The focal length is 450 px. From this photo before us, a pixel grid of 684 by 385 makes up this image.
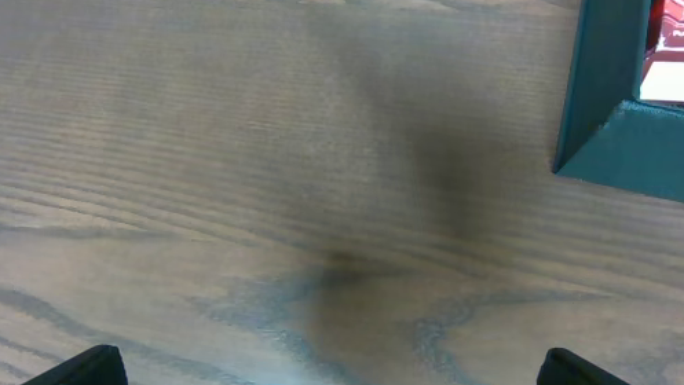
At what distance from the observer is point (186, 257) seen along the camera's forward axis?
26.1 cm

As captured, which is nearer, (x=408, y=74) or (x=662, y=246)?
(x=662, y=246)

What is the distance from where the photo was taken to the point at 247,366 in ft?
0.779

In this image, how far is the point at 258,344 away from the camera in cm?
24.1

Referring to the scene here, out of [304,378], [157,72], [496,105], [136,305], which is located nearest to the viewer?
[304,378]

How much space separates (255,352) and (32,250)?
0.158 metres

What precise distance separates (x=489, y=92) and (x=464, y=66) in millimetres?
24

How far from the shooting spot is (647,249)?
0.245 m

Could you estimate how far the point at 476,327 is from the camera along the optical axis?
23.6 cm

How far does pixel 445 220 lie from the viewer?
0.258m

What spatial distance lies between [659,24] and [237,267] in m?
0.238

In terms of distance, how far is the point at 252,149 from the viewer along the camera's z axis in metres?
0.283

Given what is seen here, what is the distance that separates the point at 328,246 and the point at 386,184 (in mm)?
51

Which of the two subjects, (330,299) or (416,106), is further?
(416,106)

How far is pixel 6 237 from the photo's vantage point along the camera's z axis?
274mm

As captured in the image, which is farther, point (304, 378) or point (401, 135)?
point (401, 135)

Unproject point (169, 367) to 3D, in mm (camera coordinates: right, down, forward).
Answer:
(-96, 97, 240)

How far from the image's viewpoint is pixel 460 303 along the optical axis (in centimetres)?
24.2

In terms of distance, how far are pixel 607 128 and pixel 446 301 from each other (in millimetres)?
115

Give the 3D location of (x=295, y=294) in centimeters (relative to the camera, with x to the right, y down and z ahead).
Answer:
(-2.7, 5.8, 24.9)

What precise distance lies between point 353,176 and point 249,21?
0.461ft

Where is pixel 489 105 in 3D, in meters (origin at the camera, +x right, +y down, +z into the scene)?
(0.091, -0.054, 0.282)

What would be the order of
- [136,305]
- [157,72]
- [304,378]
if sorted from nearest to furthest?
[304,378], [136,305], [157,72]
